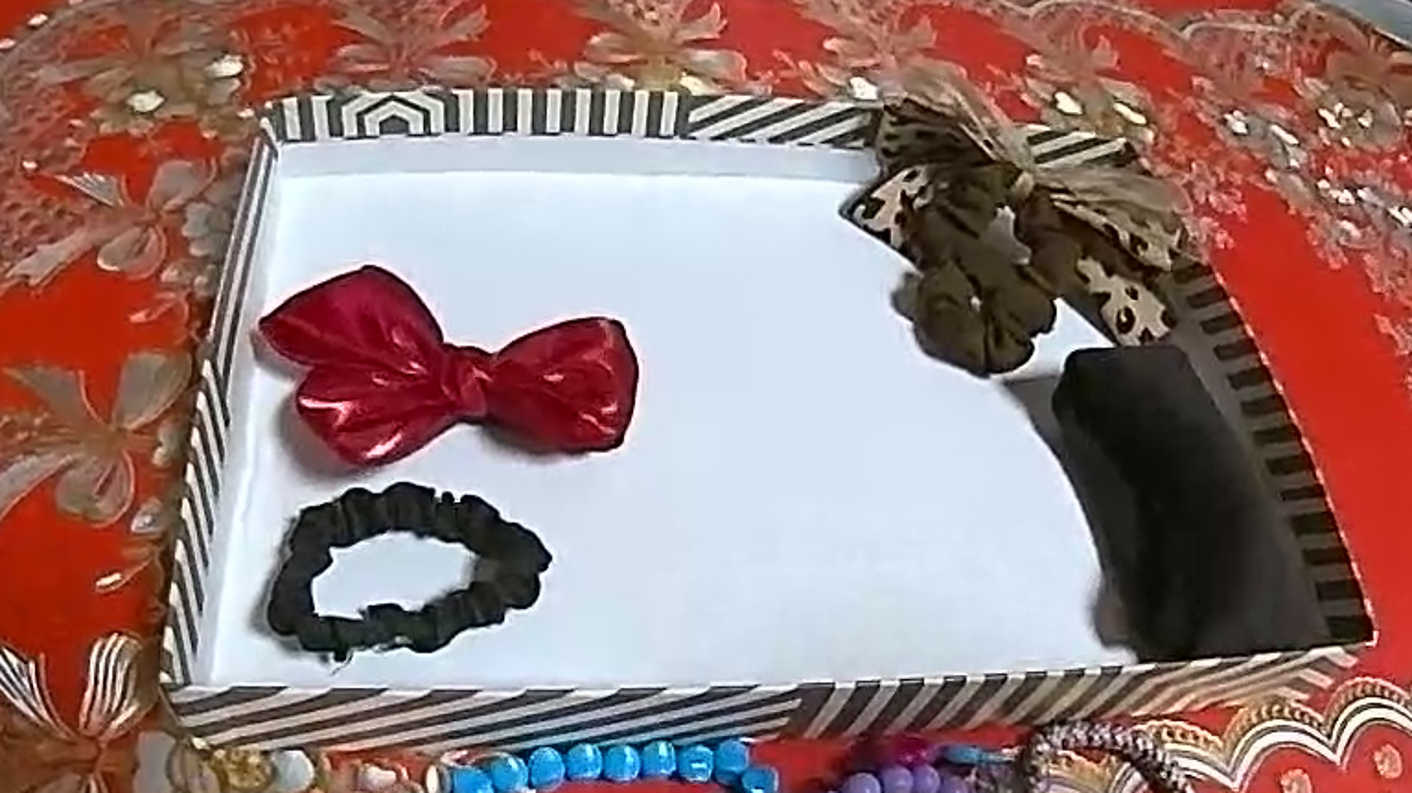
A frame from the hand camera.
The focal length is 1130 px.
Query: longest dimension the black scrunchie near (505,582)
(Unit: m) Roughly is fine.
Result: It comes to about 0.07m.
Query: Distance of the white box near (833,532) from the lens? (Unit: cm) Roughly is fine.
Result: Maybe 32cm.
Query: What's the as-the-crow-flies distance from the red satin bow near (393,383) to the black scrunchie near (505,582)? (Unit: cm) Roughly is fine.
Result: Around 7cm, point to point.
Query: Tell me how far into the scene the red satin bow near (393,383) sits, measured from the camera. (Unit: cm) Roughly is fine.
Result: About 31cm.
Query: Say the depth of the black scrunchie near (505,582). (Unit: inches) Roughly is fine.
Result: Around 11in.
